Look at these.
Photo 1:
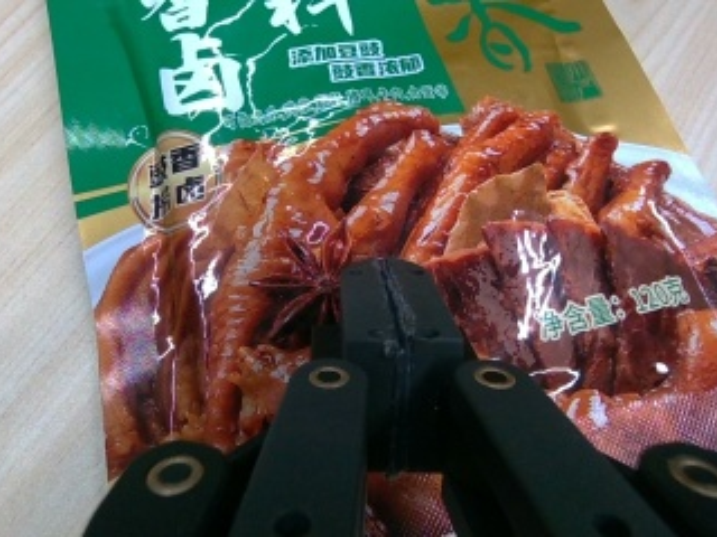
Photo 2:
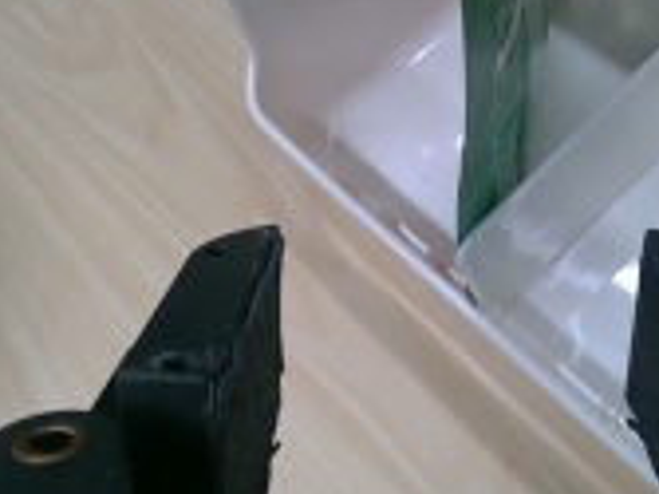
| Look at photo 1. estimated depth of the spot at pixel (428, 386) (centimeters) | 7.7 |
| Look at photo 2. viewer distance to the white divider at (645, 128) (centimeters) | 26.6 |
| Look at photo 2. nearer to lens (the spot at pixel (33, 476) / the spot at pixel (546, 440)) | spot at pixel (33, 476) |
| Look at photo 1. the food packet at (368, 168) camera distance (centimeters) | 12.4 |
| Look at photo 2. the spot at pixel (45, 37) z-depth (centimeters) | 41.8 |
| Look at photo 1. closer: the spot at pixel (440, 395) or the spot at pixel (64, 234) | spot at pixel (440, 395) |
